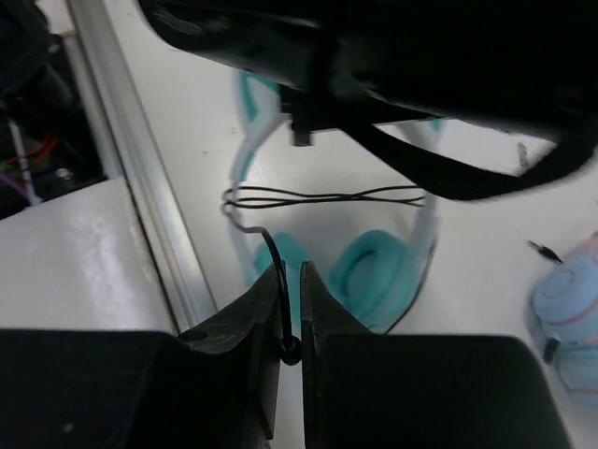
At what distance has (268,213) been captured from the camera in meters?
0.39

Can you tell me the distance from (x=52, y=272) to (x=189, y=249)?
13.0 cm

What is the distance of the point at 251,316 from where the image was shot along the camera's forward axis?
8.7 centimetres

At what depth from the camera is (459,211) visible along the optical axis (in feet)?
1.31

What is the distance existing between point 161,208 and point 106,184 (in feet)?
0.20

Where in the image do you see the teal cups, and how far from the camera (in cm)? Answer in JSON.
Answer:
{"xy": [374, 271], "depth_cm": 30.6}

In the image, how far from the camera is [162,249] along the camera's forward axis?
0.37 metres

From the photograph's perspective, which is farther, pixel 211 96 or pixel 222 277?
pixel 211 96

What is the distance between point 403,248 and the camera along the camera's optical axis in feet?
1.01

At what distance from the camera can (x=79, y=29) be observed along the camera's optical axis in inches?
17.38

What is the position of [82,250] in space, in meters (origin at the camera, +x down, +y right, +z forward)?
(0.028, -0.221, 0.358)

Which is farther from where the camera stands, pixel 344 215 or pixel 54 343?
pixel 344 215

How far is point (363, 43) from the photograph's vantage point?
0.07 metres

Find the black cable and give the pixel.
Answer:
[327,195]

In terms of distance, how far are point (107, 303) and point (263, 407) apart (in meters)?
0.33

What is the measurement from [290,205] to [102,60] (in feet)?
0.95

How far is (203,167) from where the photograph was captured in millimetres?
396

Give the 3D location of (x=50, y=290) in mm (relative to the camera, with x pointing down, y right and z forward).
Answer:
(65, -244, 345)

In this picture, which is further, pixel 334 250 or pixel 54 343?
pixel 334 250
